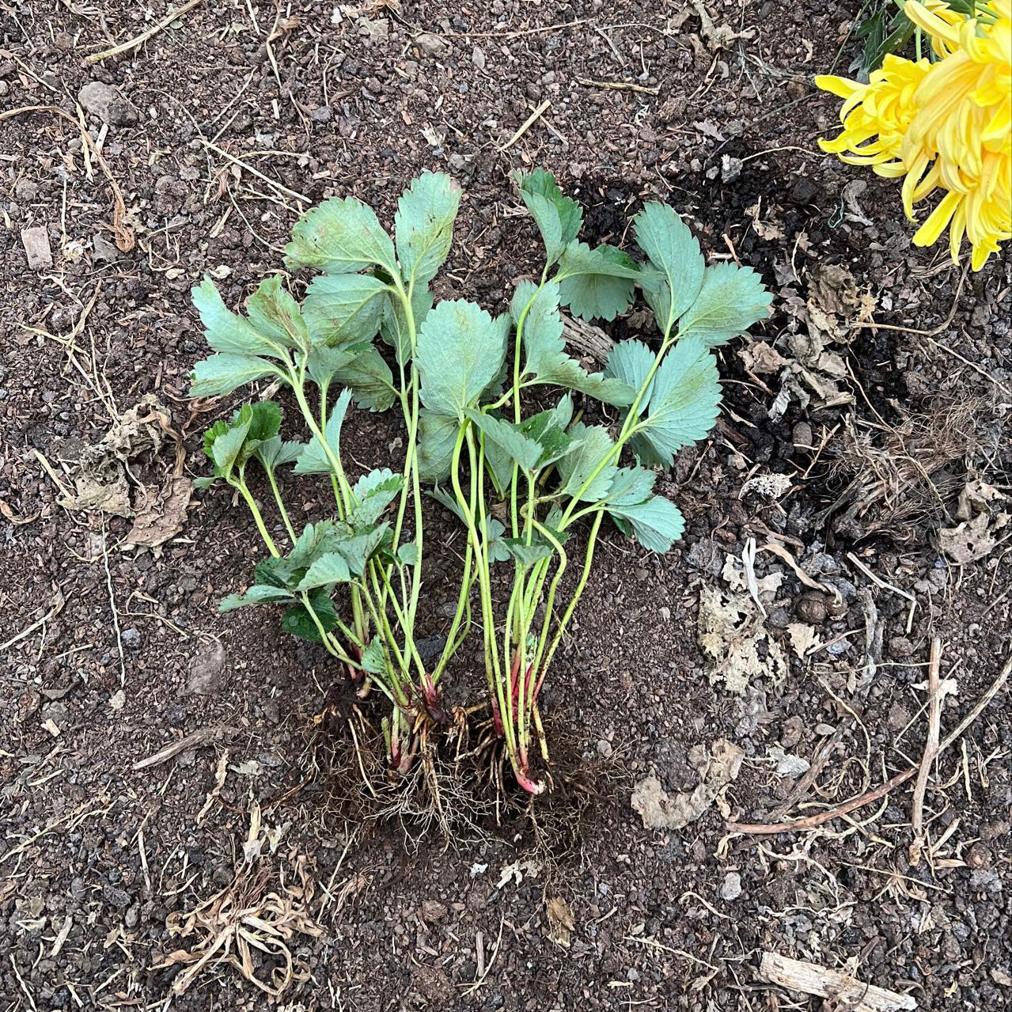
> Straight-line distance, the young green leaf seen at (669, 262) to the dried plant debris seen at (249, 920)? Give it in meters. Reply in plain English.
The straight-line distance between the young green leaf seen at (669, 262) and the dried plant debris seen at (249, 920) is 0.350 m.
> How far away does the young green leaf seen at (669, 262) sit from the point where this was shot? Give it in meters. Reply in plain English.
The z-distance from the camera to the young green leaf seen at (669, 262) is 0.613 m.
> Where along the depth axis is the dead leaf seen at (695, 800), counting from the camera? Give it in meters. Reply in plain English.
The dead leaf seen at (695, 800) sits 0.637 m from the camera.
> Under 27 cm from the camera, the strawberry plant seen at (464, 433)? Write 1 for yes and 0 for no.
0
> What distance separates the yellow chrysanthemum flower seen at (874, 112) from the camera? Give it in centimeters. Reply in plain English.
From the viewpoint of this photo, the yellow chrysanthemum flower seen at (874, 112) is 52.0 cm away.
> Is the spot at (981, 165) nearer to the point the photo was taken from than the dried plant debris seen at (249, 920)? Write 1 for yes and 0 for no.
1
